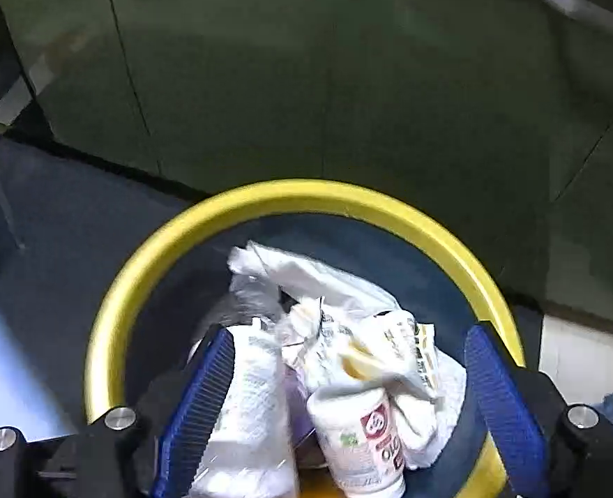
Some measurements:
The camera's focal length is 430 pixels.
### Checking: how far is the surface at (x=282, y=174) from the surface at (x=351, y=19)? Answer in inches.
14.6 inches.

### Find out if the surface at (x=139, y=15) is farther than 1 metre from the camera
No.

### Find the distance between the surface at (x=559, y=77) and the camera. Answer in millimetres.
430 millimetres.

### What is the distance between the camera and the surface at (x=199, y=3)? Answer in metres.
0.536 metres.

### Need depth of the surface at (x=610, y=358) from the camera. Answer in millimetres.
845 millimetres.

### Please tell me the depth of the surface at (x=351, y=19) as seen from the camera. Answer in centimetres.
48.2 centimetres.

